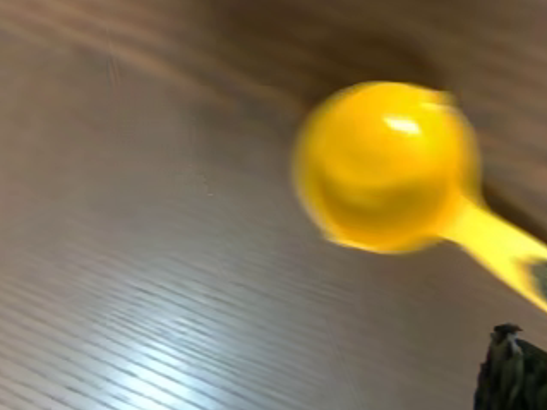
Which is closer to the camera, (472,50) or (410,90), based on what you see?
(410,90)

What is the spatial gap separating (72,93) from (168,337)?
114mm

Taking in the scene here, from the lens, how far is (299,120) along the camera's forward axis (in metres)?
0.238

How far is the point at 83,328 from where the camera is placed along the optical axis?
0.241 m

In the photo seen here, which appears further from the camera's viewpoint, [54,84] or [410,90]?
[54,84]

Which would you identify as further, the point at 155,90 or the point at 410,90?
the point at 155,90

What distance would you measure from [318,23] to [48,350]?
0.185m

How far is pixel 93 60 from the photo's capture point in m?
0.234

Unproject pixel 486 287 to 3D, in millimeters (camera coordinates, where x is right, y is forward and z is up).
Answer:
(88, 245, -34)

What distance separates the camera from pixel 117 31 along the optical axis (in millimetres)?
234

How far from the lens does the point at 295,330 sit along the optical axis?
0.244 m

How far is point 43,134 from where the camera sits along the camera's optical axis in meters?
0.236

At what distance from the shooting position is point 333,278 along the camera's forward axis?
0.797 ft

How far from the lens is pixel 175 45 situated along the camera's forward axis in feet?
0.771

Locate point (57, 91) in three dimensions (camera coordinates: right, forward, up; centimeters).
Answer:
(-9.5, 23.5, 5.0)

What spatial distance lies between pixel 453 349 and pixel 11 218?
199 mm

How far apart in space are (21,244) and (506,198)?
0.688 feet

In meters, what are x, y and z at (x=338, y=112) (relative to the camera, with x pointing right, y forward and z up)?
(0.024, 0.212, 0.035)

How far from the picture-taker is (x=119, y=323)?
0.792ft

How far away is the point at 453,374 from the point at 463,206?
76 millimetres

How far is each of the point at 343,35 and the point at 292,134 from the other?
1.87 inches
